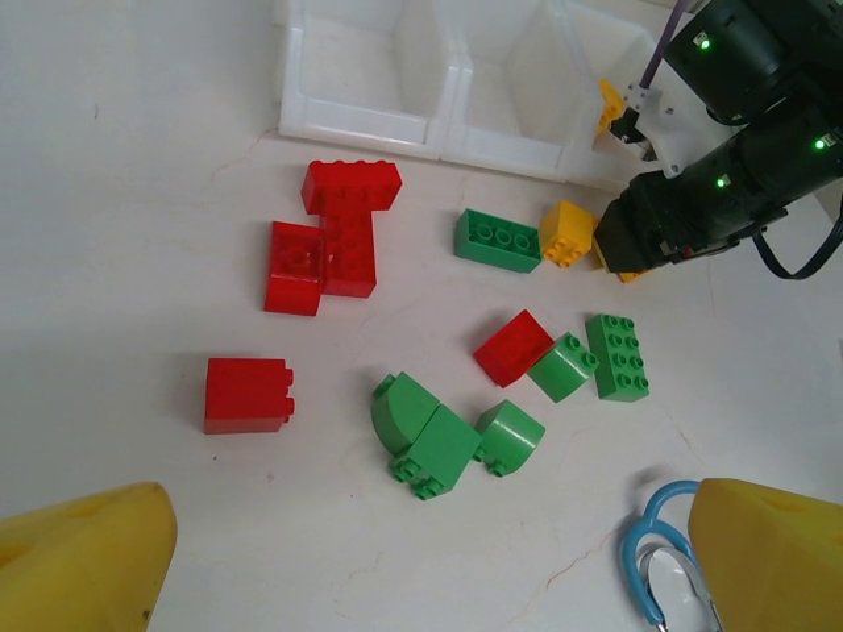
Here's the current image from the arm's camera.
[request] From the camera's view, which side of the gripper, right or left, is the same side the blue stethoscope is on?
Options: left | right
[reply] right
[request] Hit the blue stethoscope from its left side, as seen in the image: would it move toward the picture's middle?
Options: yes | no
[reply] no
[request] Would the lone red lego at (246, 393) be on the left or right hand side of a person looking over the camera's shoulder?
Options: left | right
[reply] left
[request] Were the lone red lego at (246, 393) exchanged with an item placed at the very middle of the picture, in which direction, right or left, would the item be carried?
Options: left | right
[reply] left
